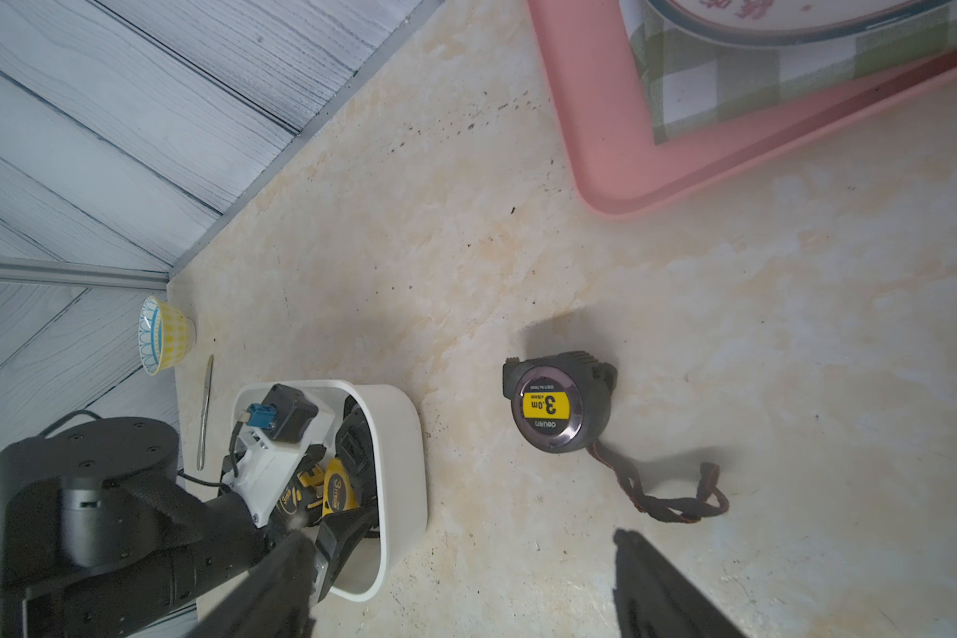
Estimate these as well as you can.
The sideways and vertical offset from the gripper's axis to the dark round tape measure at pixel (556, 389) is 53 millimetres to the right and 44 millimetres down.
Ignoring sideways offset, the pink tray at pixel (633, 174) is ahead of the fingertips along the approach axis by 187 millimetres.
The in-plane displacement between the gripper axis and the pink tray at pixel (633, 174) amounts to 103 millimetres to the right and 65 millimetres up.
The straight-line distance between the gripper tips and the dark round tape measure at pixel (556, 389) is 143 millimetres.
